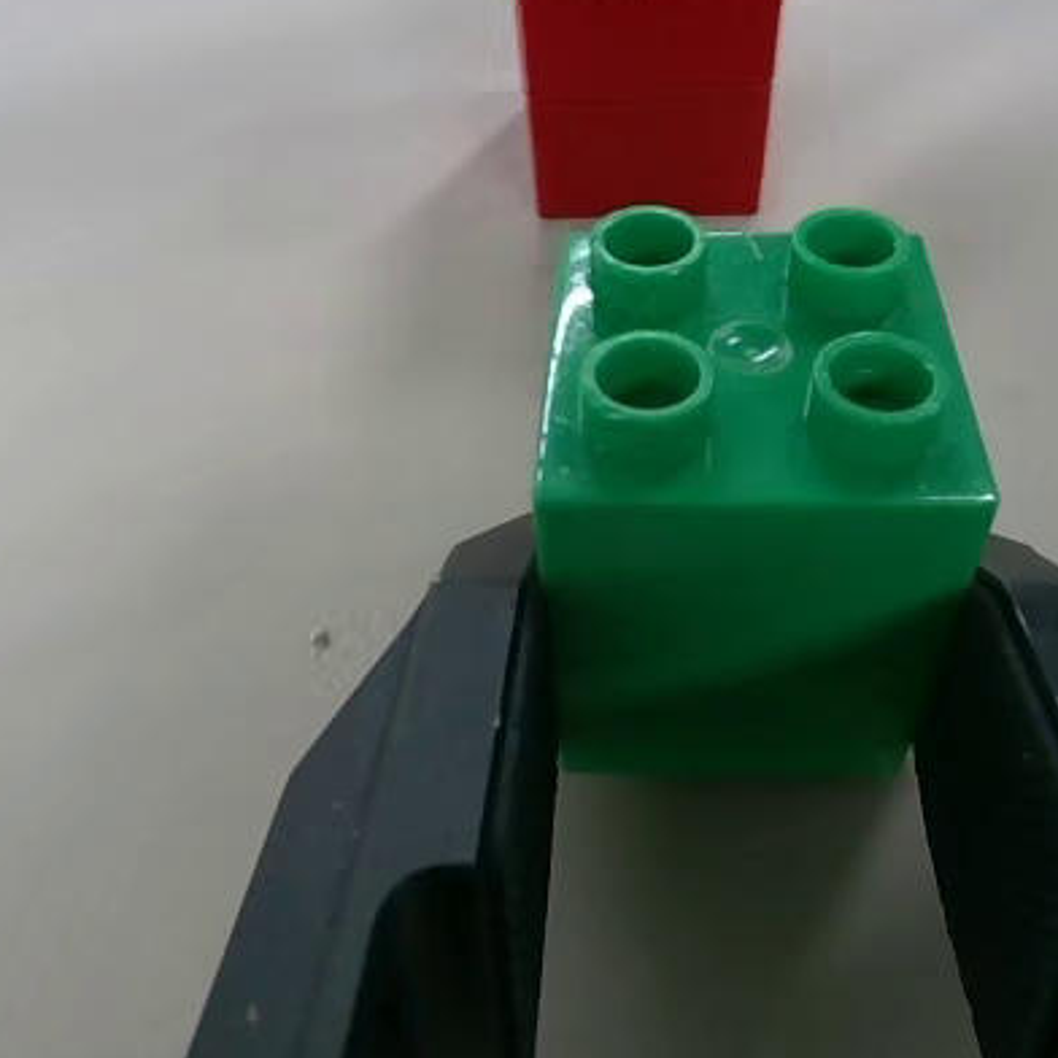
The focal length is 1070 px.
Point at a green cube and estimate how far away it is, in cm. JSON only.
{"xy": [767, 495], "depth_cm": 7.6}
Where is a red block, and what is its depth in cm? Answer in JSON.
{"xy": [689, 155], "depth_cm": 14.9}
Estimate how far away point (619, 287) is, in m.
0.09
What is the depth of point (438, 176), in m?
0.17
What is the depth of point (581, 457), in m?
0.08
